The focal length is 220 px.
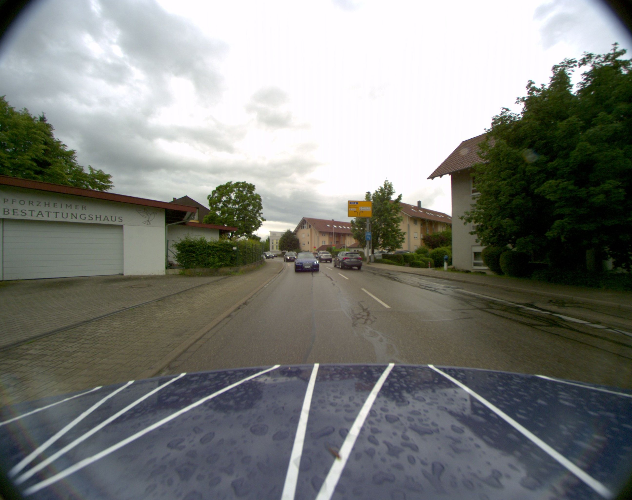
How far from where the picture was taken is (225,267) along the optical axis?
13841mm

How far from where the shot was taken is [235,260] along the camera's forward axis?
1445cm

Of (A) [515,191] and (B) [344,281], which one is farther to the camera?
(B) [344,281]

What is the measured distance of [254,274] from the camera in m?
15.6

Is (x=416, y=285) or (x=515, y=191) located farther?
(x=416, y=285)

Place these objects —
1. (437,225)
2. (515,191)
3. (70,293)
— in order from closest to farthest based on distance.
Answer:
(70,293)
(515,191)
(437,225)

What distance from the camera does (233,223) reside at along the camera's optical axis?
2612 cm

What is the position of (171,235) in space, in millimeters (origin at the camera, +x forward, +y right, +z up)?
(16771, -11041, 1268)

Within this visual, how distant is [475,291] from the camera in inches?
359

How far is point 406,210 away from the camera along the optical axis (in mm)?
44468

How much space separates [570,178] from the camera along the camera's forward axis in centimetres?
736

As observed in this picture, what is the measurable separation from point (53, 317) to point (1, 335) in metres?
1.16

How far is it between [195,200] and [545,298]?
44876 mm

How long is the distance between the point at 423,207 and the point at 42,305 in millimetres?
65326

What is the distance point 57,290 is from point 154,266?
3.67 meters

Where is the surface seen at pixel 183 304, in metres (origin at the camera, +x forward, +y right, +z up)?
(6.86, -4.15, -1.59)

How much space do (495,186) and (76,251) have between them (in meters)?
20.4

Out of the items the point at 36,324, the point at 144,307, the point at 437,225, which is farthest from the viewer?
the point at 437,225

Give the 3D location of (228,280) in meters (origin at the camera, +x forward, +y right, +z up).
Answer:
(11.74, -4.71, -1.50)

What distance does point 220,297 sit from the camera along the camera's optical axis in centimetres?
792

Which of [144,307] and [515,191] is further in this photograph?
[515,191]

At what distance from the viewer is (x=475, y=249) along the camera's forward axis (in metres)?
16.6

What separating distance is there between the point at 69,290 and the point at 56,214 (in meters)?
3.93
